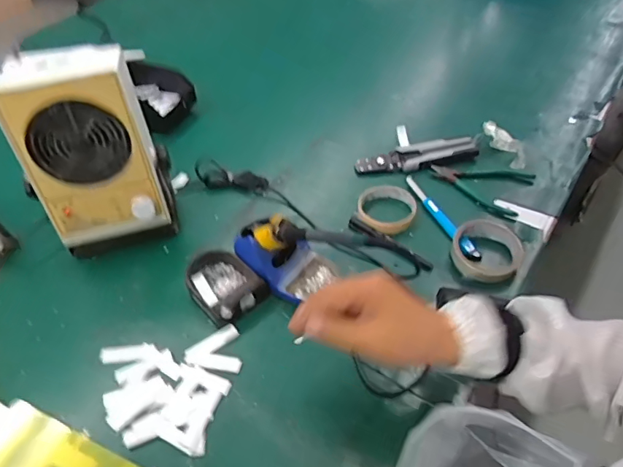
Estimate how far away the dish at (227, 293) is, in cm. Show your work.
Opposite edges: (198, 254), (249, 311)
Physical size parallel to the image plane ≈ 9.8 cm
Size in the image = √((249 - 198)² + (311 - 254)²) = 76 px
Focal length ≈ 480 px
Depth = focal length · physical size / size in the image = 480 · 9.8 / 76 = 61.9 cm
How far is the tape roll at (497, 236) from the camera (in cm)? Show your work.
Opposite edges: (450, 250), (524, 250)
Physical size parallel to the image plane ≈ 9.9 cm
Size in the image = 524 - 450 = 74 px
Depth = focal length · physical size / size in the image = 480 · 9.9 / 74 = 64.2 cm
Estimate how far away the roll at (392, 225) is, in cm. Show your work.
Opposite edges: (356, 210), (417, 210)
Physical size parallel to the image plane ≈ 9.0 cm
Size in the image = 417 - 356 = 61 px
Depth = focal length · physical size / size in the image = 480 · 9.0 / 61 = 70.8 cm
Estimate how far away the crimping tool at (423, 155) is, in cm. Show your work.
Opposite edges: (354, 168), (478, 146)
Physical size parallel to the image plane ≈ 20.6 cm
Size in the image = √((478 - 354)² + (168 - 146)²) = 126 px
Depth = focal length · physical size / size in the image = 480 · 20.6 / 126 = 78.5 cm
